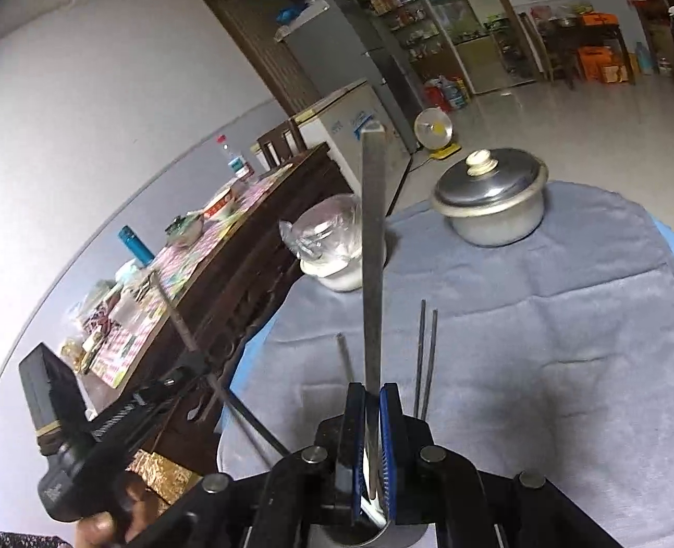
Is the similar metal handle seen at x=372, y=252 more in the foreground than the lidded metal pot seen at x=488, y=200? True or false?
true
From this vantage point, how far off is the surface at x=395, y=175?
Somewhere near 235.6 centimetres.
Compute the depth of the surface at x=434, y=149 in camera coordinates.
249.1 centimetres from the camera.
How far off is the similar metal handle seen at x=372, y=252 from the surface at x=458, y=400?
Looks like 33.3 centimetres.
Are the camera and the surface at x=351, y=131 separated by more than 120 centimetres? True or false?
true
